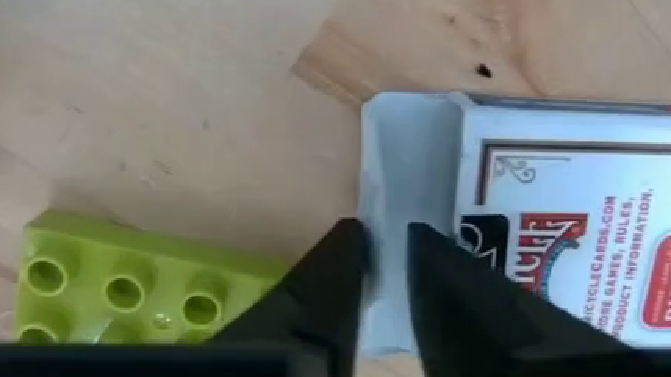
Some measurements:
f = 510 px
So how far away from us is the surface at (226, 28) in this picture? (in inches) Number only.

3.9

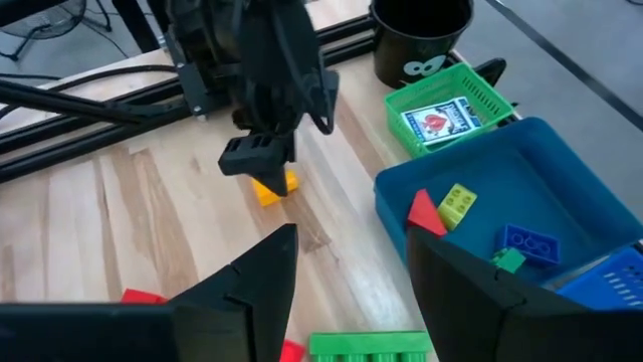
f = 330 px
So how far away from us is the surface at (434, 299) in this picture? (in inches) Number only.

3.3

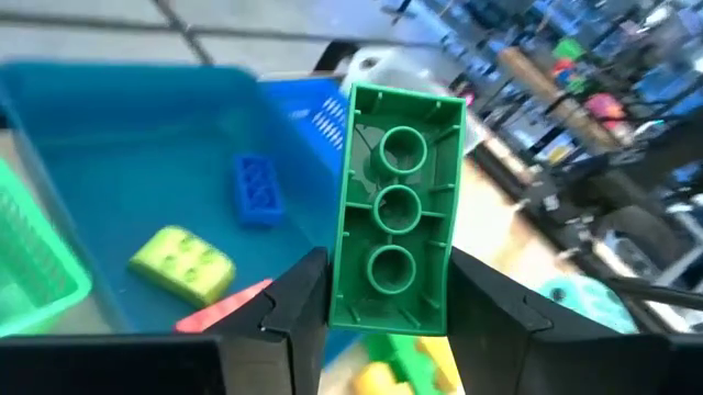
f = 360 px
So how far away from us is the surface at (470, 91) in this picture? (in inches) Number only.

91.7

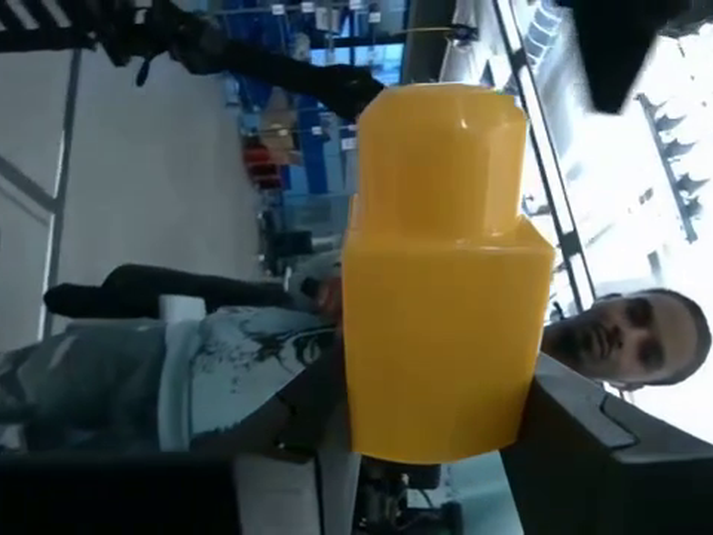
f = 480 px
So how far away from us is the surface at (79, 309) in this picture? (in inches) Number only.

53.6

